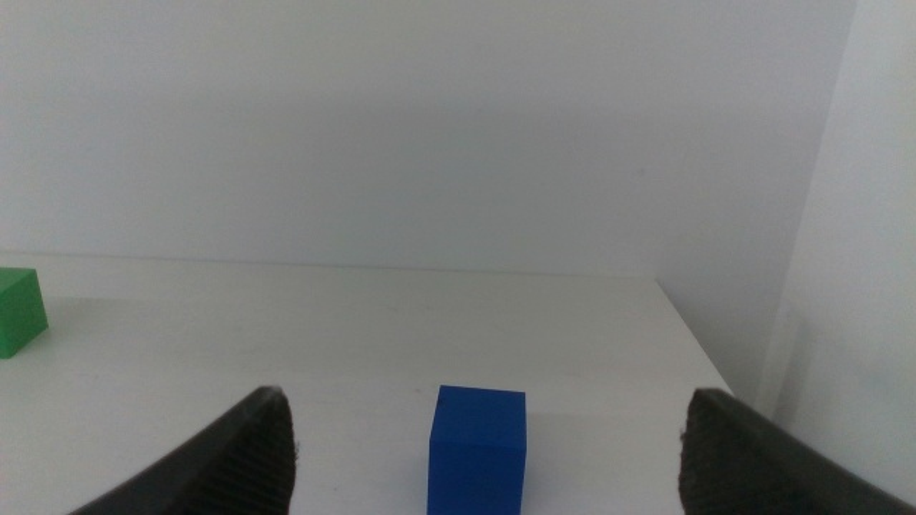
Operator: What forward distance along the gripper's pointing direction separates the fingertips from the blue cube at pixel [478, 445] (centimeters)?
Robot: 17.2
